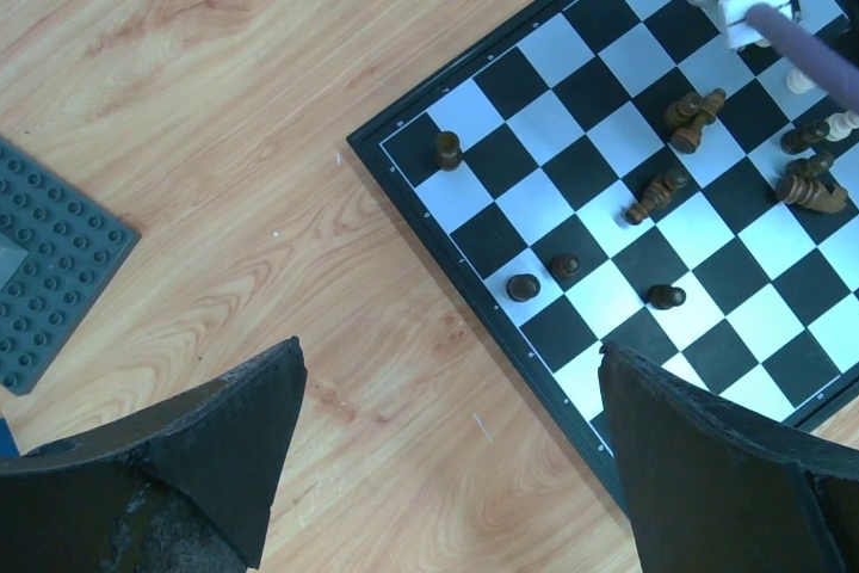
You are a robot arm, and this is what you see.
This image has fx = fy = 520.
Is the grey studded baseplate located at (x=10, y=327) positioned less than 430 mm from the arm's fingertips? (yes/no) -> Yes
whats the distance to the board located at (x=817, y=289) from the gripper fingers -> The distance from the fingertips to the board located at (x=817, y=289) is 280 mm.
